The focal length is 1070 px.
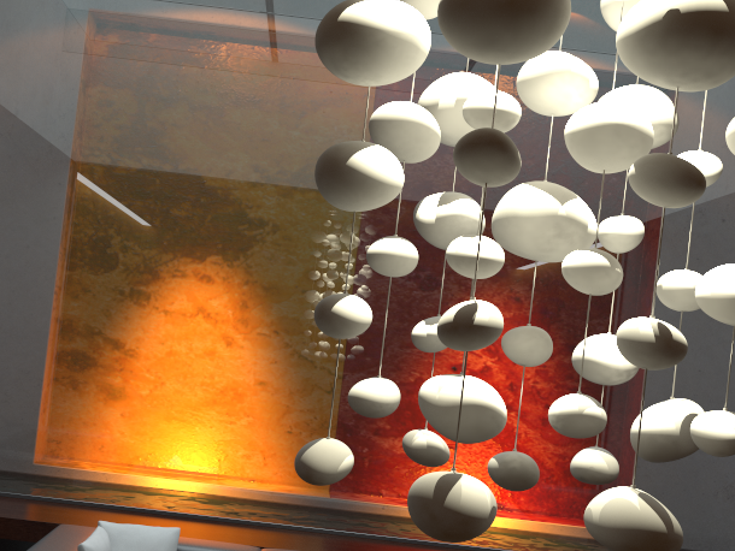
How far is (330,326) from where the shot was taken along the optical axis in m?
1.39

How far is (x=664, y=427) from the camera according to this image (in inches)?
60.4

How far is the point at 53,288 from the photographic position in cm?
592

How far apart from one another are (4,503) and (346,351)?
2042mm

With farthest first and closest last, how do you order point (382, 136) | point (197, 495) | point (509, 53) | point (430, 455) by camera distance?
point (197, 495)
point (430, 455)
point (382, 136)
point (509, 53)

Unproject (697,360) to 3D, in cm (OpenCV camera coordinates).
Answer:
(186, 48, 612)

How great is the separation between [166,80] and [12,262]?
1.35 meters

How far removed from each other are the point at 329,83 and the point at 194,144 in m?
0.84

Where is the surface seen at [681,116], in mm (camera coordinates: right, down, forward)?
(1774, -901, 6196)

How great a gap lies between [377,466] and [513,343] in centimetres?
450

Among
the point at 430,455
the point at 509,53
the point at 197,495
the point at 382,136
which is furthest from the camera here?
the point at 197,495

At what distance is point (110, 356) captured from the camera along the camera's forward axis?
592 cm

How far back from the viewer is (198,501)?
590cm

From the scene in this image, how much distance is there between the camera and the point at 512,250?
1623 mm

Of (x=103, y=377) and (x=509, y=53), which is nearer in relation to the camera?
(x=509, y=53)

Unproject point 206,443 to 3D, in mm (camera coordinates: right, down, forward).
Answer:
(-902, 943, 5924)

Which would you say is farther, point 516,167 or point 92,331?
point 92,331

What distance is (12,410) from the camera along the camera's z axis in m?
5.87

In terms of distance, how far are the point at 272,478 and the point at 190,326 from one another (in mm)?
969

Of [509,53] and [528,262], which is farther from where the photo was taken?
[528,262]

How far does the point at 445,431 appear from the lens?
1.43 meters

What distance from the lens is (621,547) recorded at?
4.05 ft

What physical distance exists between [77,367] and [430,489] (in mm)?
5006
